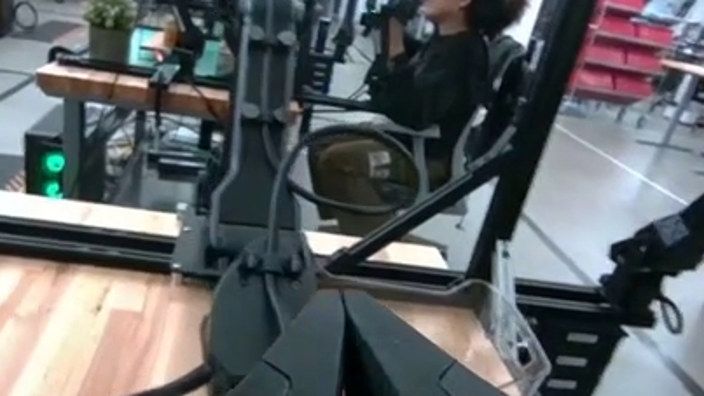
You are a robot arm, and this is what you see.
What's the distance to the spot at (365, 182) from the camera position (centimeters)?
It's 204.8 centimeters away.

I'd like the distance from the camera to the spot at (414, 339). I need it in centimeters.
That's 8.3 centimeters.

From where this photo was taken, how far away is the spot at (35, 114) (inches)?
Around 149.0 inches.

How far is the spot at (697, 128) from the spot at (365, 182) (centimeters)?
About 524.7 centimeters apart.

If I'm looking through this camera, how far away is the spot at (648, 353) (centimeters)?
259.7 centimeters, roughly.

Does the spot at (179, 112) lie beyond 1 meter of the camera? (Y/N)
Y

